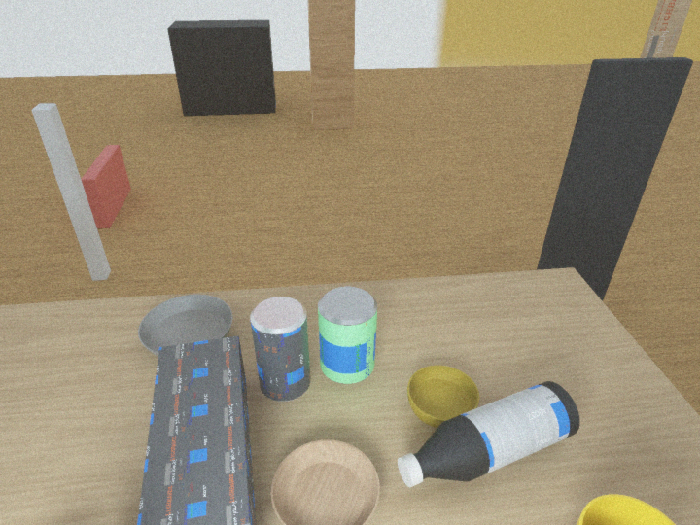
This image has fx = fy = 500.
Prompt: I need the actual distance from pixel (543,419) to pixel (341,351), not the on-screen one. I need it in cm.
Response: Approx. 24.0 cm.

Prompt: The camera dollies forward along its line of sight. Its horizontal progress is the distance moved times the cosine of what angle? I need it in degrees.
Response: Approx. 35°.

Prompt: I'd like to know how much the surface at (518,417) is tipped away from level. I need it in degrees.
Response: Approx. 16°.

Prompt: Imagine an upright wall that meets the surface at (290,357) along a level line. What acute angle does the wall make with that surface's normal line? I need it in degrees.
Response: Approx. 90°.

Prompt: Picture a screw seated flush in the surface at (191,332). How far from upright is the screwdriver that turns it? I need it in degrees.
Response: Approx. 0°.

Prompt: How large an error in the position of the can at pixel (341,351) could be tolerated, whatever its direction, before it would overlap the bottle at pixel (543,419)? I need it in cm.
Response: Approx. 12.6 cm.

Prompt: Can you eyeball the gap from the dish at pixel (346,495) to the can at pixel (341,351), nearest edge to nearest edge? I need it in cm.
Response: Approx. 9.9 cm.

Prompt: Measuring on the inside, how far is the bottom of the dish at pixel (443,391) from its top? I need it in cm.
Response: Approx. 2.0 cm.

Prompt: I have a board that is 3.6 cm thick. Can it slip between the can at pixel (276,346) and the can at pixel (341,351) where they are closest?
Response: No.

